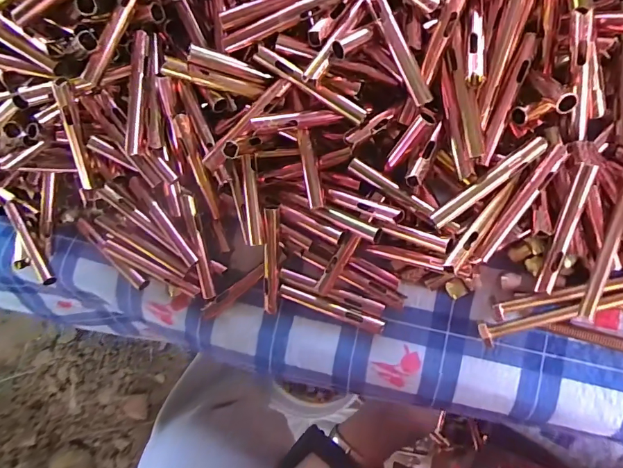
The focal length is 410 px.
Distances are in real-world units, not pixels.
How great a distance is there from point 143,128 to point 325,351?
0.699 ft

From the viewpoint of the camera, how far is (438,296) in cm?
30.3

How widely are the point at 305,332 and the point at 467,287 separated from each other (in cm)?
12.7

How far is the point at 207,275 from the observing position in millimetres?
325

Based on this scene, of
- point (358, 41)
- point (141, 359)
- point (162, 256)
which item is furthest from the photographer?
point (141, 359)

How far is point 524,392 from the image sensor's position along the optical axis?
0.283 metres

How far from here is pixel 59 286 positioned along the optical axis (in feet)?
1.171

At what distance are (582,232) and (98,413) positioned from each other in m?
1.062

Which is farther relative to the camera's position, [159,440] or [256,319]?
[159,440]

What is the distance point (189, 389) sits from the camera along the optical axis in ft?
1.713

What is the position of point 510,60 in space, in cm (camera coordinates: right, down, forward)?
(12.3, -10.7, 25.4)

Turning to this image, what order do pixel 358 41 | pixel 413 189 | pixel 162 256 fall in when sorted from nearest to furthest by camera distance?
pixel 358 41 < pixel 413 189 < pixel 162 256

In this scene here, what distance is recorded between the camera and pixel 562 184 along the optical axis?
10.40 inches

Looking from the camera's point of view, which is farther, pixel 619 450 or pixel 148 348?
pixel 148 348

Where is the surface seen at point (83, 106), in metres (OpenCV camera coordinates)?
(-0.167, -0.093, 0.301)

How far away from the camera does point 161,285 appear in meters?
0.335

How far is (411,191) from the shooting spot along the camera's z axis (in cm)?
28.5

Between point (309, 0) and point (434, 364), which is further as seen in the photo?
point (434, 364)

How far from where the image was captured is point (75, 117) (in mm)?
293

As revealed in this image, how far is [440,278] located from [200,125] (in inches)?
7.99

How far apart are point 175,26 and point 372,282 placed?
238 millimetres

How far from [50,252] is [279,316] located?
206mm

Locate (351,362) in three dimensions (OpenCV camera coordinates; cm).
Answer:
(3.0, 9.8, 31.3)
